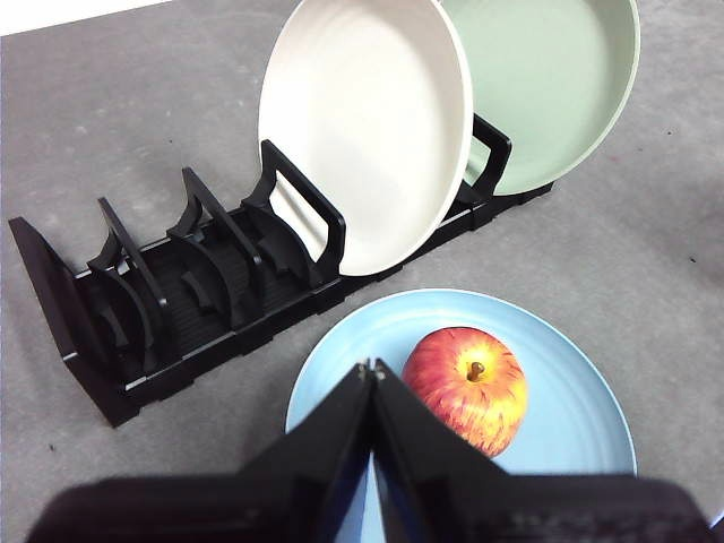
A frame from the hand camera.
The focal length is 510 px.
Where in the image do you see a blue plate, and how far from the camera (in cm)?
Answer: <566, 385>, 33 cm
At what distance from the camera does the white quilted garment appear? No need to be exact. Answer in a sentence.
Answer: The camera can't see the white quilted garment from here.
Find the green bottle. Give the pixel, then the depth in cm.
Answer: No green bottle in view, so I can't say.
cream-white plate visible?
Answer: yes
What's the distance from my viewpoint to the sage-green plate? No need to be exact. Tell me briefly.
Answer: 41 cm, roughly.
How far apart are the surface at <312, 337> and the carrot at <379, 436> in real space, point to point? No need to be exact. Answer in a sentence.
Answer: I can't spot any carrot.
